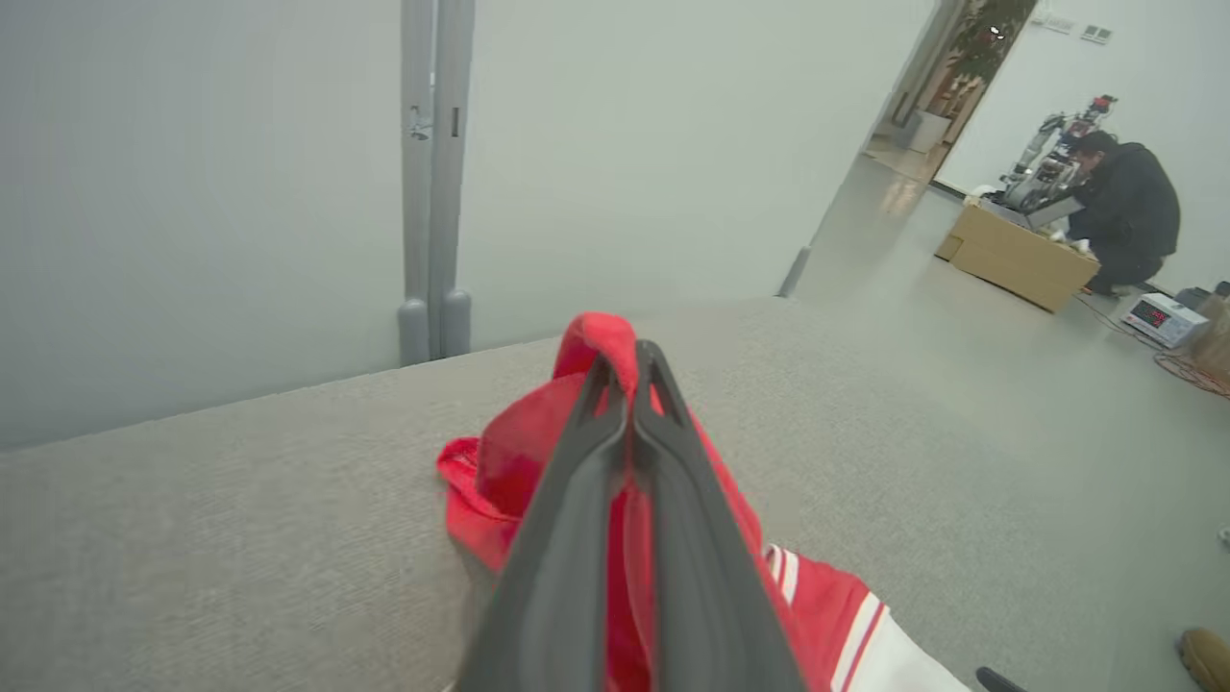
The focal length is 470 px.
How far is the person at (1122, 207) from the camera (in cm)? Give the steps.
True size ≈ 77.9 cm
Edges: (1122, 143), (1122, 285)
Size in pixels = 285 - 143 = 142 px
Distance from the camera = focal length · true size / size in pixels = 470 · 77.9 / 142 = 257.8 cm
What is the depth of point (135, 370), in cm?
49.9
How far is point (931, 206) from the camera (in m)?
3.329
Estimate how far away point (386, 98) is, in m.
0.496
